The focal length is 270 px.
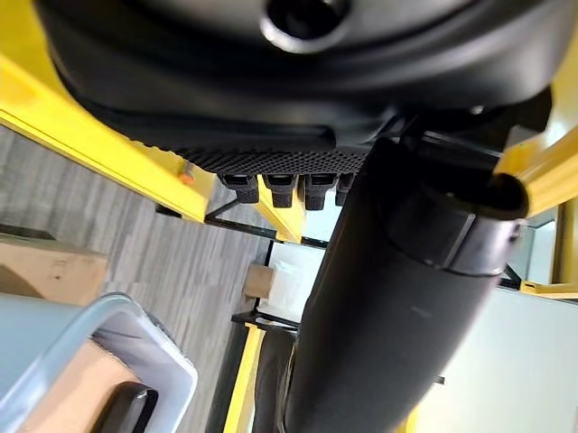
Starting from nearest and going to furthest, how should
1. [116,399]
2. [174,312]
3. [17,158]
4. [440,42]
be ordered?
[440,42], [116,399], [17,158], [174,312]

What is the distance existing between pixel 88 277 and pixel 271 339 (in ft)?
2.34

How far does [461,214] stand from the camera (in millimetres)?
50

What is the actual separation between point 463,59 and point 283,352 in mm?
115

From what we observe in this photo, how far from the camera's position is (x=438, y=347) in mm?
62

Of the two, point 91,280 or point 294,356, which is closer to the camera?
point 294,356

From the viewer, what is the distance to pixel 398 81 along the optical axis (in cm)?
4.4

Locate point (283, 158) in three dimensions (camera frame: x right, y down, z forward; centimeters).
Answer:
(-0.6, -2.0, 8.0)

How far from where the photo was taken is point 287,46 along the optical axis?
0.135ft

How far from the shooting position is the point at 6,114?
15.69 inches

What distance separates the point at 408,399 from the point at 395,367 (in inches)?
0.48

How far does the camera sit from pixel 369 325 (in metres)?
0.06

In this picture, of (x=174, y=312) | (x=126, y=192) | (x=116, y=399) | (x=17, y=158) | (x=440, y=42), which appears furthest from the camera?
(x=174, y=312)

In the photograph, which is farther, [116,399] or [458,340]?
[116,399]

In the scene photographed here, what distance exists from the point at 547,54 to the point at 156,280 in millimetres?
1161

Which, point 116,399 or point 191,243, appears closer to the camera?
point 116,399

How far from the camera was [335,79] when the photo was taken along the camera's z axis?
4.5cm

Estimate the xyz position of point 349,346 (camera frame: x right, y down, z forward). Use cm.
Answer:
(1.1, 2.8, 6.6)

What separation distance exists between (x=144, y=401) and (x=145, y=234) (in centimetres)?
54.5

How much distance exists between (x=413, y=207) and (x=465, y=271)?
0.66 inches

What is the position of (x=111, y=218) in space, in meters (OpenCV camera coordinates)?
(-0.558, -0.028, 0.807)

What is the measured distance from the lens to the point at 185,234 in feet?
3.72

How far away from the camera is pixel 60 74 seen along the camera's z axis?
5.0 centimetres
